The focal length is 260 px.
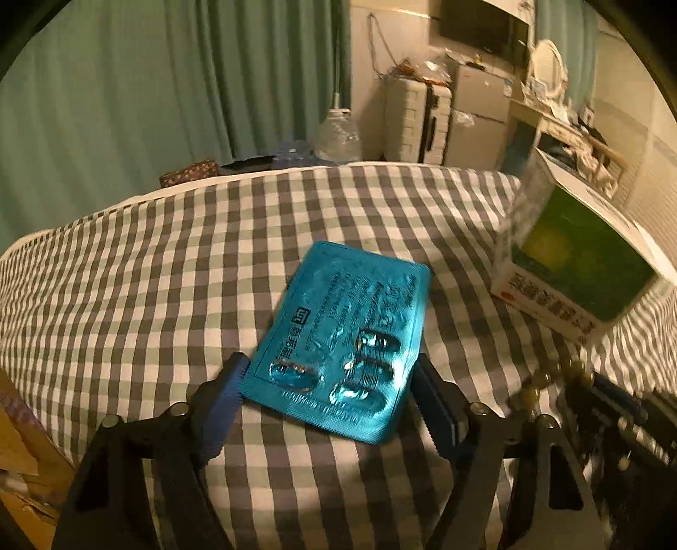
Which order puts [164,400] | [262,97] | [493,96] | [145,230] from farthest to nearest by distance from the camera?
[262,97] → [493,96] → [145,230] → [164,400]

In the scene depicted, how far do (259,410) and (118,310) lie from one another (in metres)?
0.11

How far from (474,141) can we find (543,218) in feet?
4.98

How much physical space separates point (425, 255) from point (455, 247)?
0.02 metres

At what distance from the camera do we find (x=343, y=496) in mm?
78

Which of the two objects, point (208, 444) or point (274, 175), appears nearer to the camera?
point (208, 444)

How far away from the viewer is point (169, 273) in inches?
5.56

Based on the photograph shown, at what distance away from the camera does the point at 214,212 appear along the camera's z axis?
16.8cm

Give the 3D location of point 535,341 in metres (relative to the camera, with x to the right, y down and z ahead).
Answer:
(0.118, 0.029, 0.111)

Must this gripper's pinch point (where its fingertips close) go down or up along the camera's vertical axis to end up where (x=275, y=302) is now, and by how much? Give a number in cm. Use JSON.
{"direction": "up", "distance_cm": 2.8}

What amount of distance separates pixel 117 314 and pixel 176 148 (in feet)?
4.39

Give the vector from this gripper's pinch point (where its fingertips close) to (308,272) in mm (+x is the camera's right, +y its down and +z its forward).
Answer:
(-10, -43, 1)

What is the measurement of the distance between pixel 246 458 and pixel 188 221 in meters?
0.16

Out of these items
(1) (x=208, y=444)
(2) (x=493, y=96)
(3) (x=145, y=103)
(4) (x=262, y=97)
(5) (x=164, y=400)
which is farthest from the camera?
(4) (x=262, y=97)

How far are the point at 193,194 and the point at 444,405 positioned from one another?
0.21 m

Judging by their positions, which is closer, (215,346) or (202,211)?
(215,346)

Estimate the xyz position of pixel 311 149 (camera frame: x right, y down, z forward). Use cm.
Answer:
(-8.7, -74.1, 122.9)

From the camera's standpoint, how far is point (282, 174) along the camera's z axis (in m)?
0.18

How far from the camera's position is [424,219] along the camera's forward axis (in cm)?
16.1

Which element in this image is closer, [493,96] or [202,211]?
[202,211]

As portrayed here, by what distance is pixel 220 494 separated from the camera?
0.244ft

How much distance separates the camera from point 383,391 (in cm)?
9.7

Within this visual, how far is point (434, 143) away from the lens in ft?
3.83

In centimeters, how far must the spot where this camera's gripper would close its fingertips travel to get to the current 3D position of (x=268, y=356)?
3.4

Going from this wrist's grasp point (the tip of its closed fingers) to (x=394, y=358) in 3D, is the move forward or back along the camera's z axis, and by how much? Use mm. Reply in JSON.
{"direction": "back", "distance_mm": 27}

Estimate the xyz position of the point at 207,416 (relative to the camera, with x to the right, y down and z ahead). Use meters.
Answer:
(-0.038, 0.040, 0.069)

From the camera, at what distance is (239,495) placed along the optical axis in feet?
0.25
